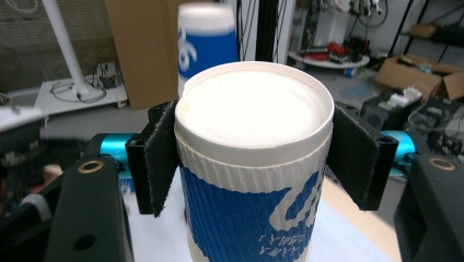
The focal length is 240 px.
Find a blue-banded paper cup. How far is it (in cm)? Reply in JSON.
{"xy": [255, 107], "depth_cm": 9.4}
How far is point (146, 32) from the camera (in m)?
1.697
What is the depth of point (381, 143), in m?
0.074
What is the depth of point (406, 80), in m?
2.082
